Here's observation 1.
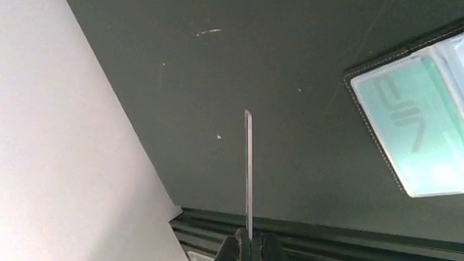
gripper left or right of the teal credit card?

Left.

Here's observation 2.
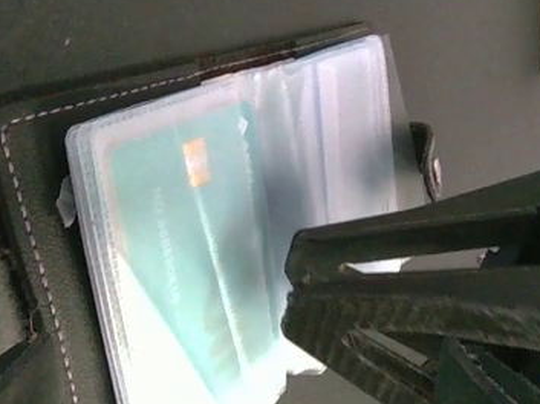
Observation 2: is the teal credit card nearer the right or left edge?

Left.

